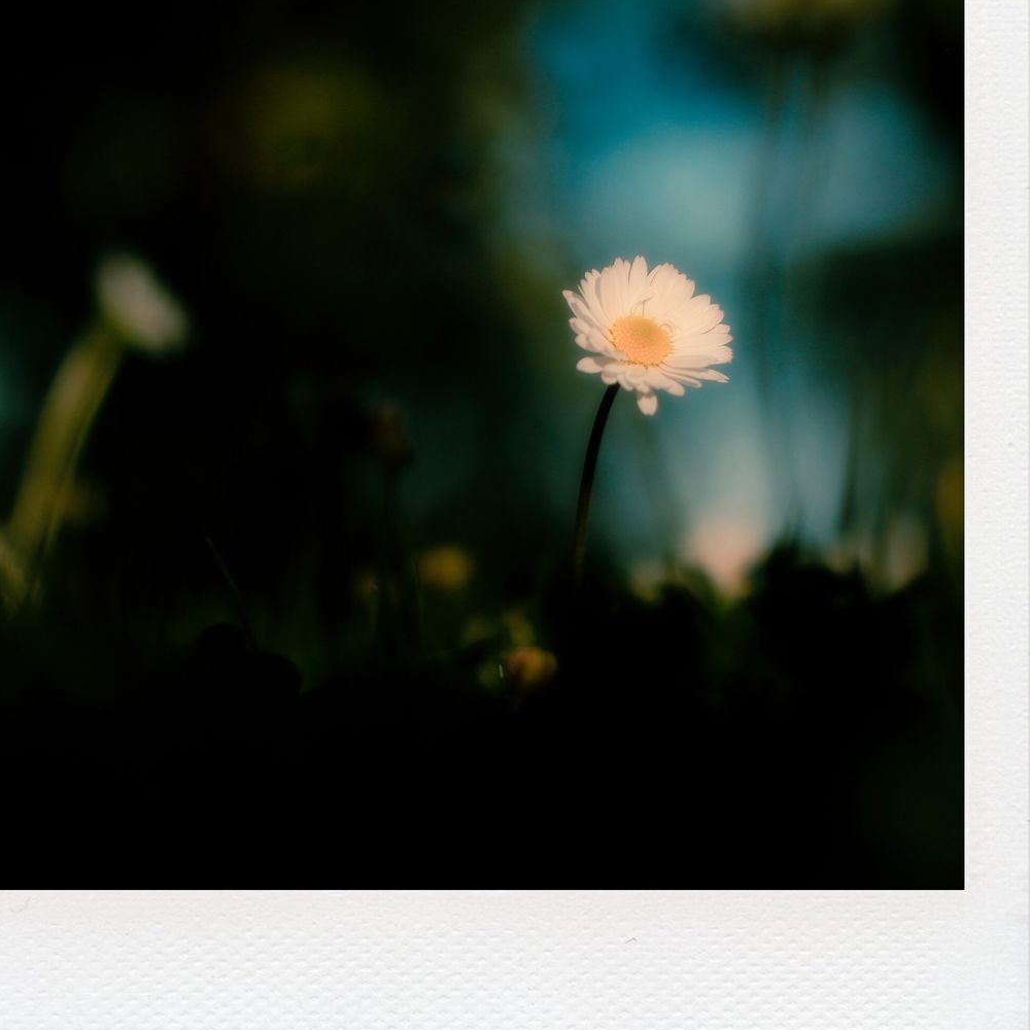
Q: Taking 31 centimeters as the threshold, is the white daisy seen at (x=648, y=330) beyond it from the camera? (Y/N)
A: N
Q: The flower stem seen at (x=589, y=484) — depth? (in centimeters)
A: It's roughly 23.5 centimeters from the lens.
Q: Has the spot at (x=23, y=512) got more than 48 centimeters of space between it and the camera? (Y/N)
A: N
